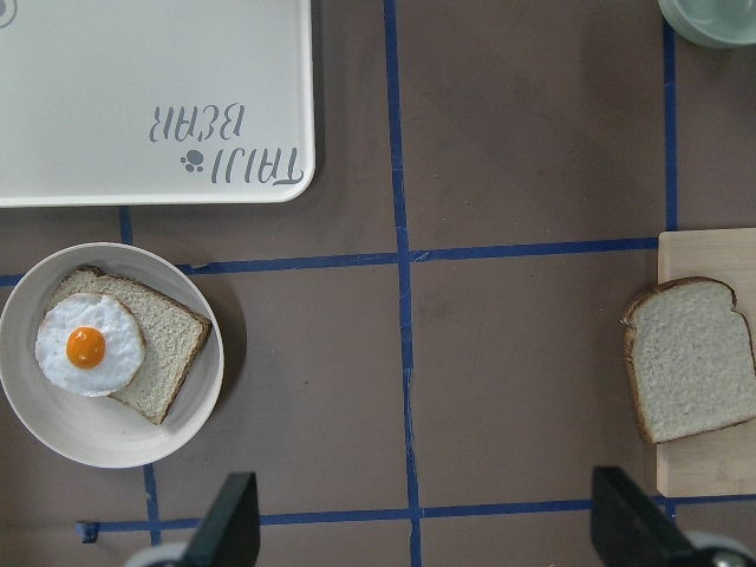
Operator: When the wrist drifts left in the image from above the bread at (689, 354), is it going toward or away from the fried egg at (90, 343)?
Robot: toward
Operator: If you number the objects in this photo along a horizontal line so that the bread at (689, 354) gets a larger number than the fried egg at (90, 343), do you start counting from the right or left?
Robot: left
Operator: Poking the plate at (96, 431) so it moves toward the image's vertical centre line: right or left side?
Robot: left
